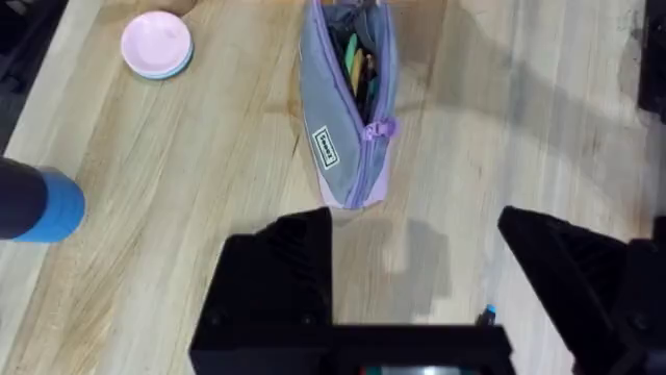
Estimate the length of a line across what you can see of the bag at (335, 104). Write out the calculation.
Actual size ≈ 9.1 cm
Opposite edges: (303, 104), (393, 104)
Size in the image = 393 − 303 = 90 px
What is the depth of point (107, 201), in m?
0.42
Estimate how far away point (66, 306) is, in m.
0.40
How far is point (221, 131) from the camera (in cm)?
43.5
